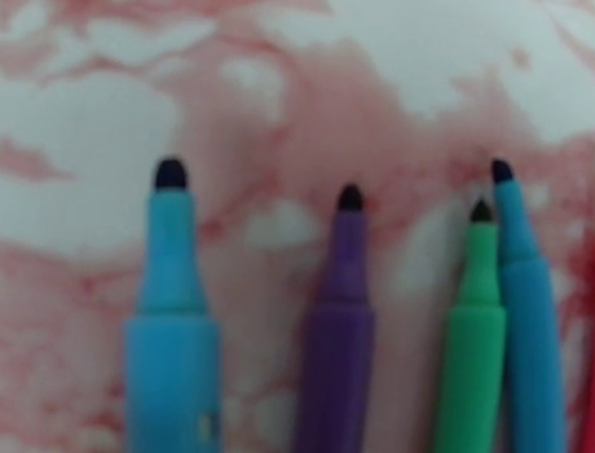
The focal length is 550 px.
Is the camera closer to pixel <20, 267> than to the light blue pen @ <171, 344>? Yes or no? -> No.
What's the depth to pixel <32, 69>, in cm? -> About 11.1 cm.
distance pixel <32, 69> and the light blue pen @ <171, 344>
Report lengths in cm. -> About 7.8 cm.
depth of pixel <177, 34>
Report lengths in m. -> About 0.122 m.
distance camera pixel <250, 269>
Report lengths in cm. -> About 11.6 cm.
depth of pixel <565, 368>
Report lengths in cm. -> About 13.6 cm.
